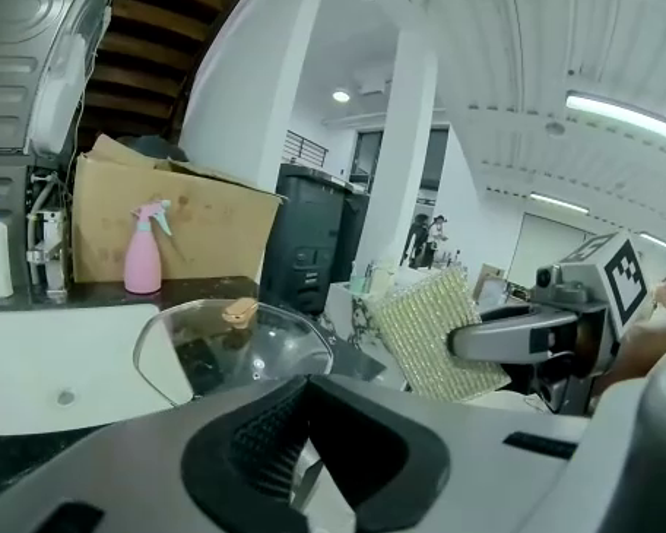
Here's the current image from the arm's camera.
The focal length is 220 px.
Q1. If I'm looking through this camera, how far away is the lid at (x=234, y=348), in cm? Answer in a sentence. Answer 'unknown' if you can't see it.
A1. It's 31.1 cm away.

